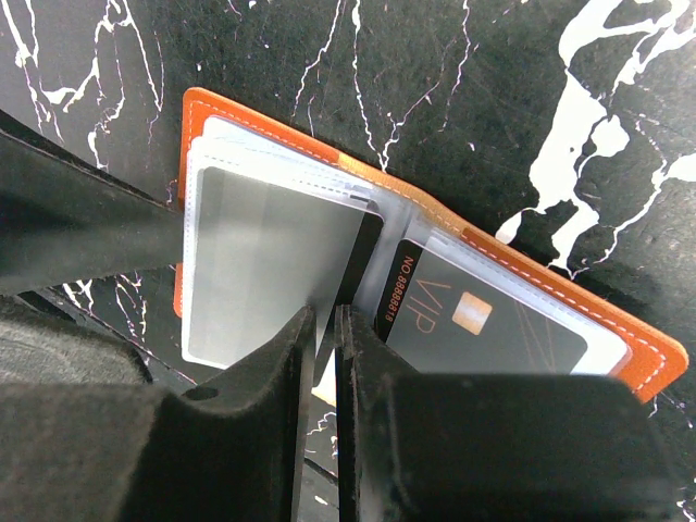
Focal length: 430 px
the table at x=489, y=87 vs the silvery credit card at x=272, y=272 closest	The table
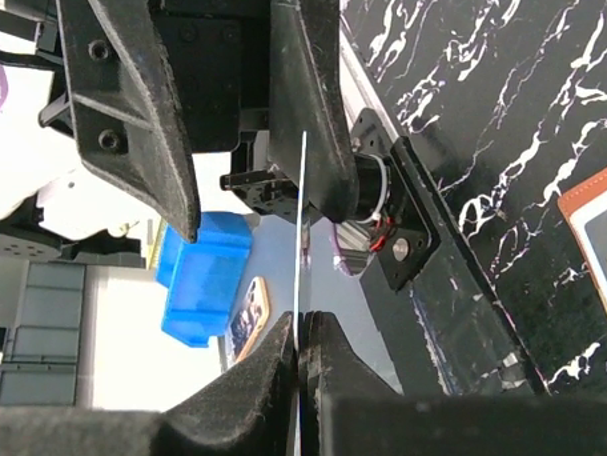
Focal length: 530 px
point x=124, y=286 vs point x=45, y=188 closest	Point x=45, y=188
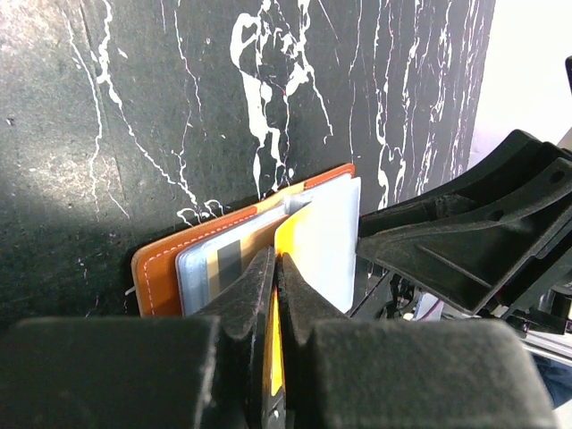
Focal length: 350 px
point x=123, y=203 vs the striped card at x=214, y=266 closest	Point x=123, y=203
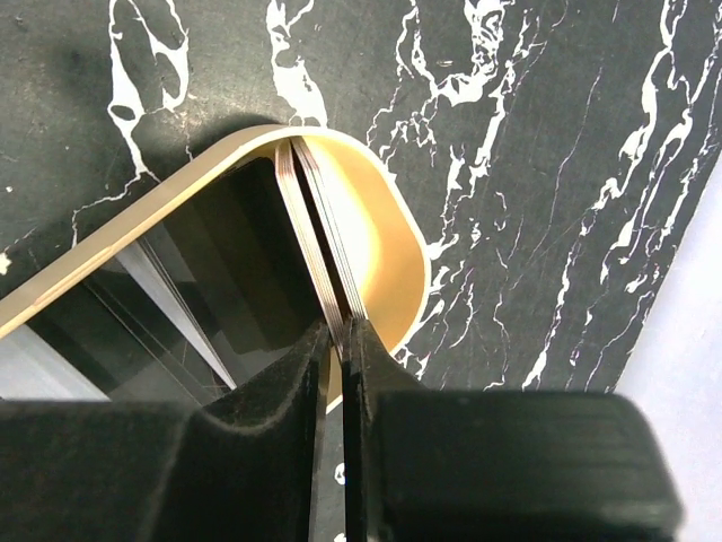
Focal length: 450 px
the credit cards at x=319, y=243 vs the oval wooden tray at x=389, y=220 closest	The credit cards
